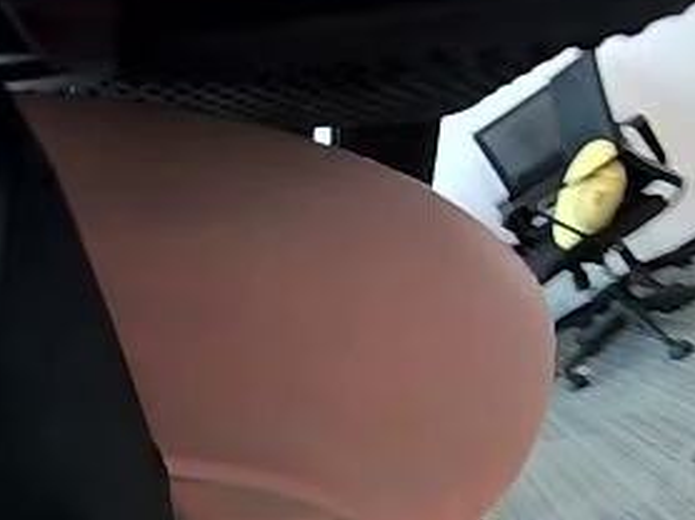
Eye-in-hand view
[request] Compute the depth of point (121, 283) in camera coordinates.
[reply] About 0.064 metres from the camera.
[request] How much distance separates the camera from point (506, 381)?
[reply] The camera is 0.091 metres from point (506, 381).
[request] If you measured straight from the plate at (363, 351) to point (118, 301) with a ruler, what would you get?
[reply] About 0.026 metres apart.
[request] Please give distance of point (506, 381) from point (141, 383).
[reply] approx 0.045 metres
